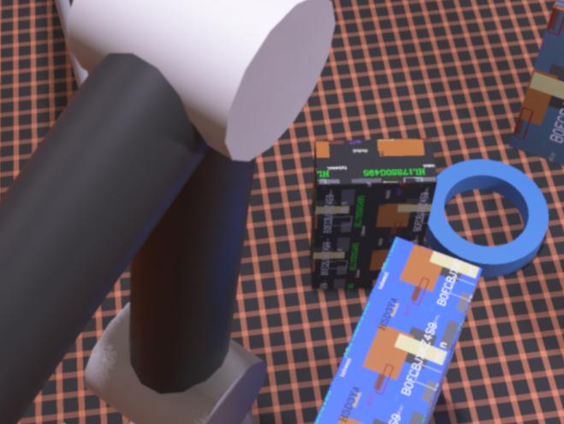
> Say which is nearer to the lens: the spot at pixel <287, 37> or the spot at pixel <514, 191>.
the spot at pixel <287, 37>
> Say which is nearer to the lens: the spot at pixel <208, 160> or the spot at pixel <560, 91>.
the spot at pixel <208, 160>
> Does the spot at pixel <328, 355> lie beyond 2000 millimeters of the camera?
no
> i need the depth for the spot at pixel <341, 271>
893 millimeters
> What is the depth value of the spot at pixel <260, 177>?
983 millimeters
> Length of the straight line joining the spot at pixel <208, 160> and the spot at pixel <287, 37>?
81 millimeters
